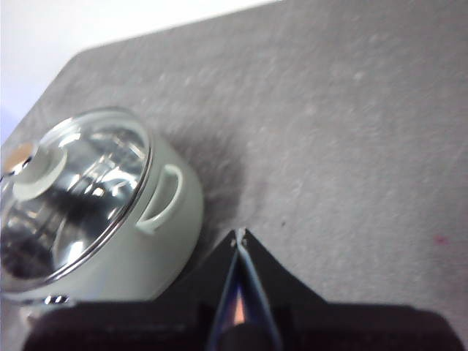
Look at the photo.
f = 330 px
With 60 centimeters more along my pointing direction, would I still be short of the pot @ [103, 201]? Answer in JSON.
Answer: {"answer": false}
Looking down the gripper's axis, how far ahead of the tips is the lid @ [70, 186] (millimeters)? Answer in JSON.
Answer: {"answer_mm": 282}
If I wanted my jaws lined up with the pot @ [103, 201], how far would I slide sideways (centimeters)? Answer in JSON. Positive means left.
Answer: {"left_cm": 19.9}
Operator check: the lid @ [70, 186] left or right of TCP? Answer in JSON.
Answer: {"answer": "left"}
